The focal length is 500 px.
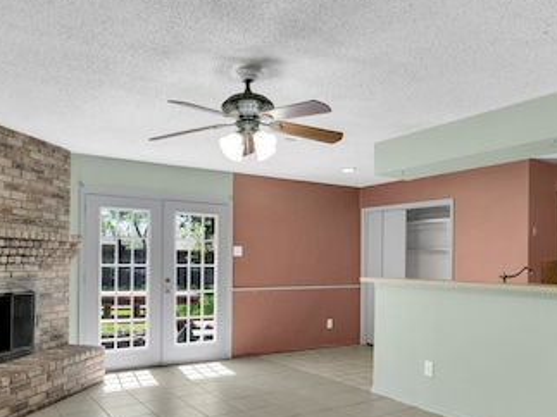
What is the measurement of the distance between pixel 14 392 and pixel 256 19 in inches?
132

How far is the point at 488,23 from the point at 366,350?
5.46 metres

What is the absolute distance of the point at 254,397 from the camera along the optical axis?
14.8ft

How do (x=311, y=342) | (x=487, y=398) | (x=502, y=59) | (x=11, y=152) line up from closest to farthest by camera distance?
(x=502, y=59), (x=487, y=398), (x=11, y=152), (x=311, y=342)

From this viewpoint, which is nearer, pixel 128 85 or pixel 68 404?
pixel 128 85

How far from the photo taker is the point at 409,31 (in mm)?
2621

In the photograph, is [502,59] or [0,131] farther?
[0,131]

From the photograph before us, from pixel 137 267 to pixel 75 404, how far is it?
1.83 meters

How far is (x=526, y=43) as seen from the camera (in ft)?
9.14

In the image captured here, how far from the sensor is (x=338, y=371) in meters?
5.72

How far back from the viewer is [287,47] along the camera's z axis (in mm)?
2780

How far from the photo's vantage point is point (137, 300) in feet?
18.7

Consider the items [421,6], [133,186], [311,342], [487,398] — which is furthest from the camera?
[311,342]

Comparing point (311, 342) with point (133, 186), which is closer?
point (133, 186)

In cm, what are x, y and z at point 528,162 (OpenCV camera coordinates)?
(269, -47, 553)

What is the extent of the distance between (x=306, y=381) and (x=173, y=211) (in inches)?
100

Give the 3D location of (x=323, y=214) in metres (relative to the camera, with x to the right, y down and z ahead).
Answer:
(0.65, 0.12, 7.42)

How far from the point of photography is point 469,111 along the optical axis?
3.96 m

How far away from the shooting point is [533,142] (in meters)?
3.68

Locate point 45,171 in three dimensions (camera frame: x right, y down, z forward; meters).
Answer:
(-2.34, -0.36, 4.96)

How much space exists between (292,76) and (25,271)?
124 inches

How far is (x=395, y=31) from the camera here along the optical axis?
2615mm

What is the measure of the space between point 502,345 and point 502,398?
401 mm
